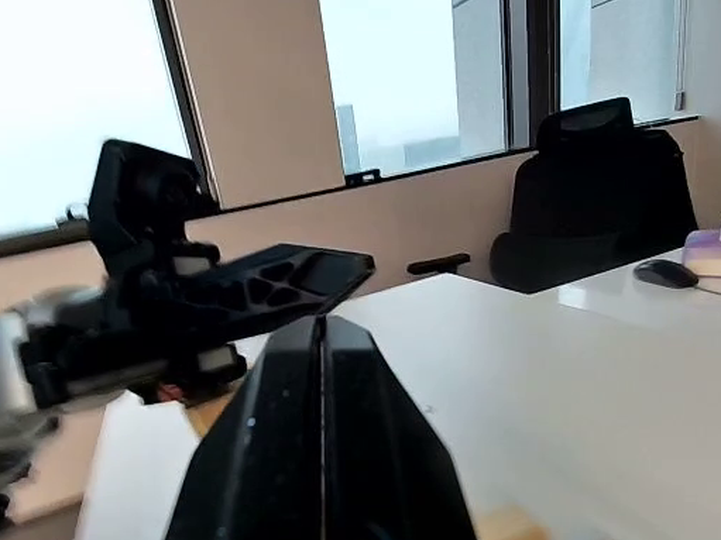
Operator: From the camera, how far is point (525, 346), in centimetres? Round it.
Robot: 64 centimetres
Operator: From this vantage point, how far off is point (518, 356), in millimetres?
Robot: 613 millimetres
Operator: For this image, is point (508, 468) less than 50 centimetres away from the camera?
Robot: yes
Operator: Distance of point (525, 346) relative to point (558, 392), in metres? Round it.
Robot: 0.13 metres
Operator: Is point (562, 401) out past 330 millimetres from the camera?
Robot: yes
